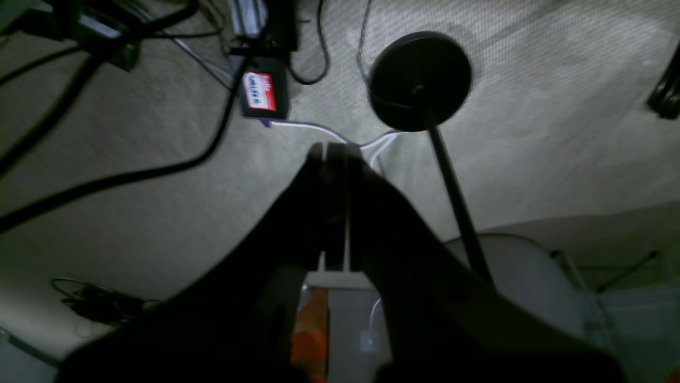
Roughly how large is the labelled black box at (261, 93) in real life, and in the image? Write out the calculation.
Physical size ≈ 12.2 cm
Opposite edges: (261, 56), (261, 118)
Apparent size = 118 - 56 = 62 px
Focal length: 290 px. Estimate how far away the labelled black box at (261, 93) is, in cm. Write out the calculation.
Distance = focal length × physical size / apparent size = 290 × 12.2 / 62 = 57.1 cm
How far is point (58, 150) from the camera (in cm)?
76.2
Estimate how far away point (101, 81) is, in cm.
61.7
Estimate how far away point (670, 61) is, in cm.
59.7
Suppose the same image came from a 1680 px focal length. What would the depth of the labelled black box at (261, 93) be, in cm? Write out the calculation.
Distance = focal length × physical size / apparent size = 1680 × 12.2 / 62 = 330.6 cm
